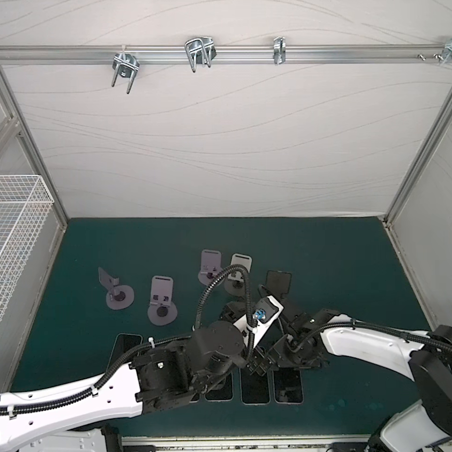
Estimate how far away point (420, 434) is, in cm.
56.0
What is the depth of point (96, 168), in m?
1.099
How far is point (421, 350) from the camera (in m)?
0.489
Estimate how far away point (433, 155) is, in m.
1.048
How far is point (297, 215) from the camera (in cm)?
129.1
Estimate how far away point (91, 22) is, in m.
0.797
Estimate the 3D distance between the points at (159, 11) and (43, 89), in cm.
37.0
